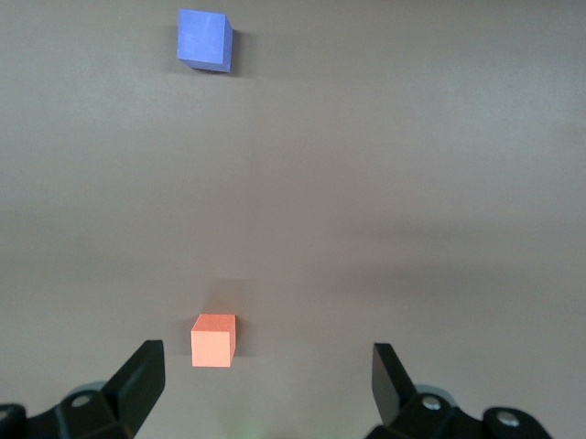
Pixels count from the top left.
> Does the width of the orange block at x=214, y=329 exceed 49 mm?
Yes
